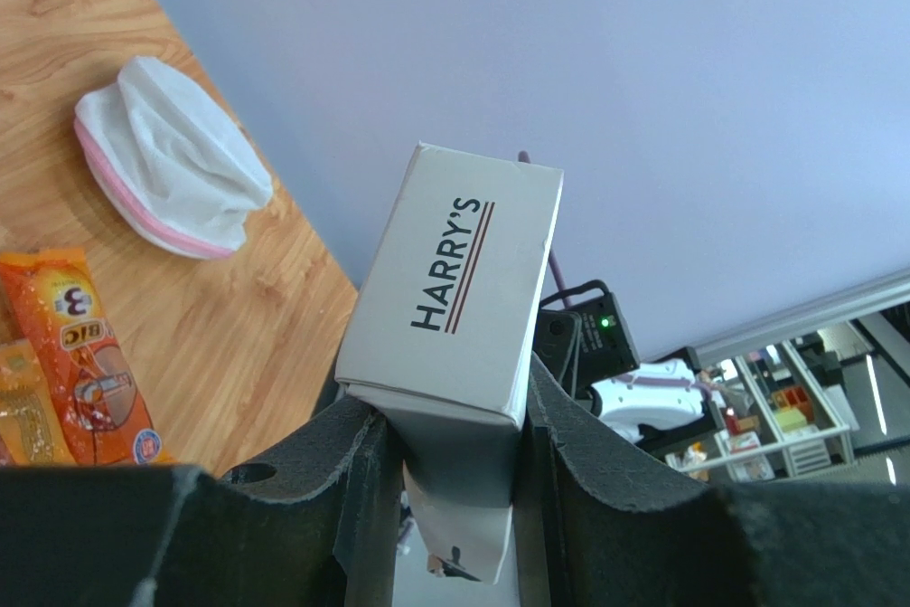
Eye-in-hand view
Input: Would it be wrong to call the white pouch at <179, 171> the smaller one compared with the box at <440, 329>?
A. yes
B. no
Output: A.
Input: Would the gripper need to open less wide for the white pouch at <179, 171> than for the box at <440, 329>?
A. no
B. yes
Output: A.
